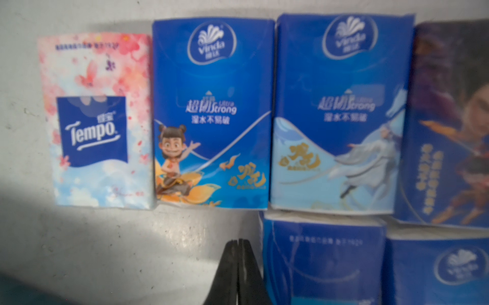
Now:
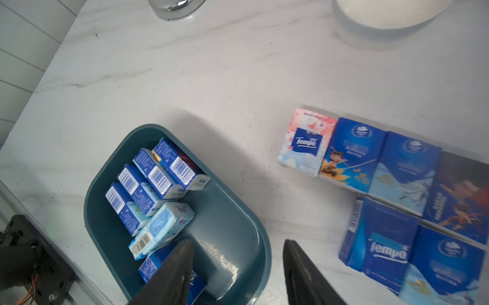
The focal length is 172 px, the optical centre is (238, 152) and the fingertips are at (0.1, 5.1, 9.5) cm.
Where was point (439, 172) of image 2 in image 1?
[417, 88]
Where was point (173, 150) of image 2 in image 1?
out of view
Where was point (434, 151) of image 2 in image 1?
[398, 32]
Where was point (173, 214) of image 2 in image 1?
out of view
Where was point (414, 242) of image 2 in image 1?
[383, 282]
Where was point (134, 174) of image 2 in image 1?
out of view
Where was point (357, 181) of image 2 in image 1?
[240, 190]
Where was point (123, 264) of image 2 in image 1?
out of view
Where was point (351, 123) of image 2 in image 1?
[180, 30]
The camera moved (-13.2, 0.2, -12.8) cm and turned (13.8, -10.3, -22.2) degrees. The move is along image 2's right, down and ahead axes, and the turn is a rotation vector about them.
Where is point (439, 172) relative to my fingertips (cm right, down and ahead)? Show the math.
In image 1: (417, 88)
Lens distortion: small
Without the rotation = (417, 88) rotated by (-13.8, 10.3, 22.2) degrees = (500, 216)
Shift in x = 500 - 439 = 61 px
Pixels from centre = 500 - 238 = 262 px
Depth = (focal length * move right - pixels from centre * move ahead) / shift = (172 * (-13.2) - 262 * (-12.8)) / 61 = (-2270.4 - (-3353.6)) / 61 = 1083.2 / 61 = 17.8 cm
Right of the camera ~ 21.0 cm
Down from the camera ~ 1.9 cm
From the fingertips = (right, down, depth) - fingertips = (21.0, 1.9, 17.8) - (0.1, 5.1, 9.5) = (20.9, -3.2, 8.3) cm
If I closed now, would that point be between the fingertips? no
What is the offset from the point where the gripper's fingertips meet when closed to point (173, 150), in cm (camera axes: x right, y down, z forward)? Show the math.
In image 1: out of view, so can't triangulate
Depth by eye ~ 22.9 cm
Right of the camera = (x - centre x) * depth / focal length = (173 - 238) * 22.9 / 172 = -8.7 cm
Down from the camera = (y - centre y) * depth / focal length = (150 - 152) * 22.9 / 172 = -0.3 cm
From the fingertips = (right, down, depth) - fingertips = (-8.7, -0.3, 22.9) - (0.1, 5.1, 9.5) = (-8.8, -5.4, 13.4) cm
If I closed now, would that point be between the fingertips? no
